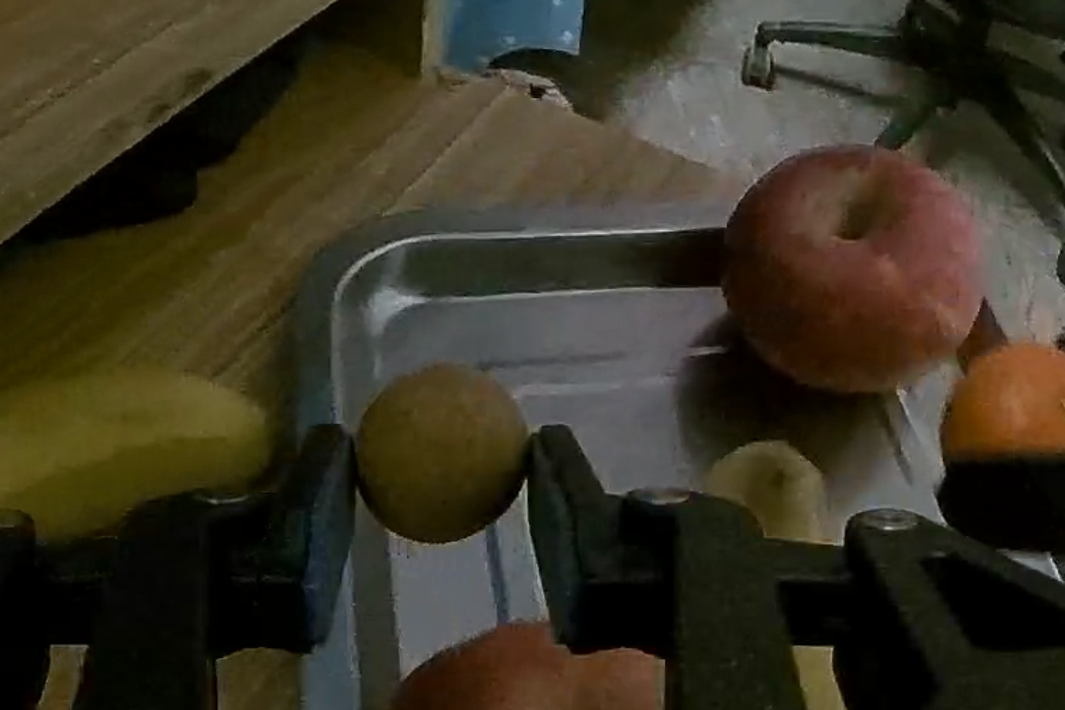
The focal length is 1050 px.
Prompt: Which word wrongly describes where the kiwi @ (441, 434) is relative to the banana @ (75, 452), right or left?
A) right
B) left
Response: B

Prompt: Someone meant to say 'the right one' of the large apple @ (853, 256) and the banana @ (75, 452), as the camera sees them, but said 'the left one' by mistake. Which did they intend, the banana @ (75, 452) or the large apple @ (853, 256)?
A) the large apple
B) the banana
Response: A

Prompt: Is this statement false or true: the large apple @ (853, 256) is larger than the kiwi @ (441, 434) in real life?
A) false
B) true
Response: B

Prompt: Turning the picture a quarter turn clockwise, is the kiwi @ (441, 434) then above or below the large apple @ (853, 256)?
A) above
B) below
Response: A

